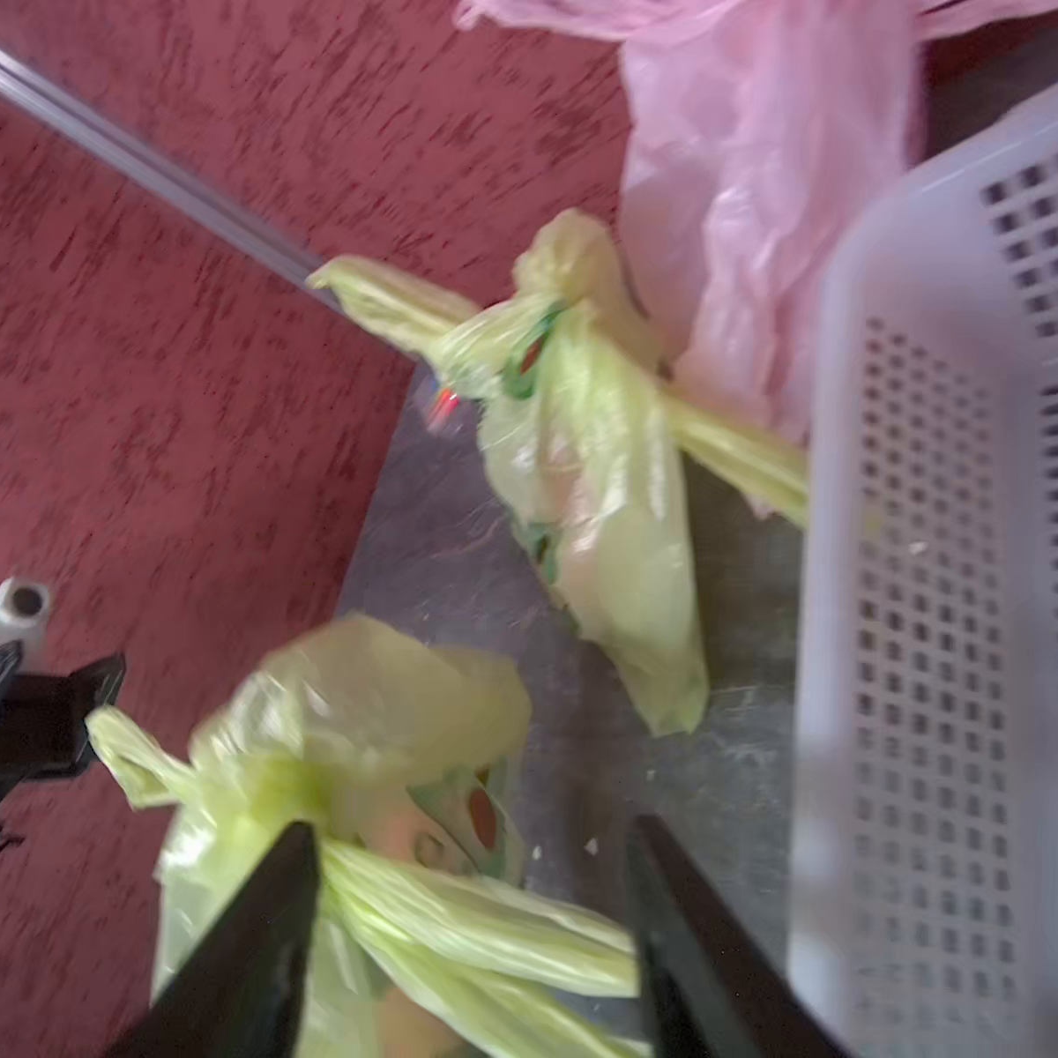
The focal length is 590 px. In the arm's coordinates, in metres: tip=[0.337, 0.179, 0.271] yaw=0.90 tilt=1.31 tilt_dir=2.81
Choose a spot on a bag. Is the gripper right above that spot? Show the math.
Bag: pixel (555, 358)
Spot straight below the gripper: (990, 964)
Gap right in the image ≈ -0.021 m
Gap up in the image ≈ 0.202 m
Image right, in the arm's axes = (cos(yaw), sin(yaw)) = (cos(0.90), sin(0.90)) = (0.622, 0.783)
Image up, in the arm's axes = (-sin(yaw), cos(yaw)) = (-0.783, 0.622)
Move = gap right × image right + gap up × image up = -0.021 × (0.622, 0.783) + 0.202 × (-0.783, 0.622) = (-0.171, 0.109) m
Target = tip + move = (0.337, 0.179) + (-0.171, 0.109) = (0.166, 0.288) m
Length of the move = √((-0.171)² + 0.109²) = 0.203 m
Lined up (within 0.02 m)? 0.203 ≥ 0.02, so no
